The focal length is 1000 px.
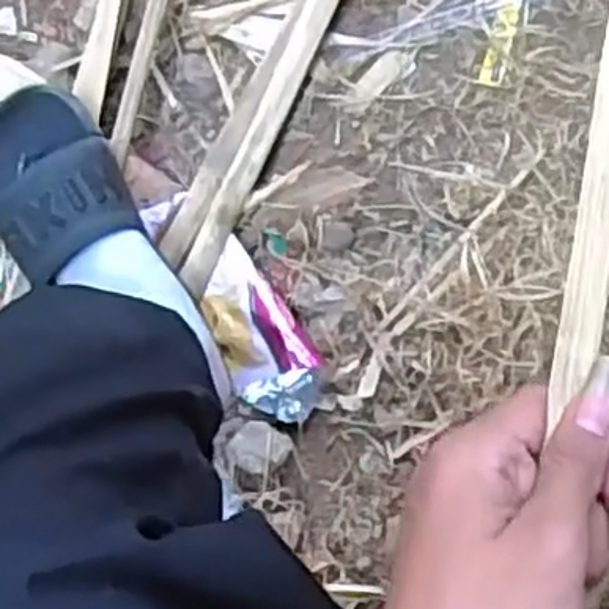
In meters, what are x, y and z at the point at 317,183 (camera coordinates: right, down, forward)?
(0.010, -0.097, 0.797)

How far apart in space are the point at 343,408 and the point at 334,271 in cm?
11.0

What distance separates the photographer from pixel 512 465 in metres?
0.32

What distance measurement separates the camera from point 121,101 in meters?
0.79

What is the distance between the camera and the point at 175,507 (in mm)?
443

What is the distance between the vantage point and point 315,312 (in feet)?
2.63

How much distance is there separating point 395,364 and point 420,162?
0.527 feet

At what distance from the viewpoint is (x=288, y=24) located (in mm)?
787

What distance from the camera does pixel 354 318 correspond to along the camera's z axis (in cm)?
79.8

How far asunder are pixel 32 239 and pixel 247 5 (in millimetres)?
265

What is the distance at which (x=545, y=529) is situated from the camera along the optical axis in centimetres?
29.7

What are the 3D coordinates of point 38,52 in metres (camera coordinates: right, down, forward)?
(-0.223, -0.212, 0.833)

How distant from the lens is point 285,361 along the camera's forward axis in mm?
786

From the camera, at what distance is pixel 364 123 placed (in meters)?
0.80

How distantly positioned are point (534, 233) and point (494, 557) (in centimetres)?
49.8

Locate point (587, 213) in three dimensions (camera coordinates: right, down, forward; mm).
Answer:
(99, -32, 349)
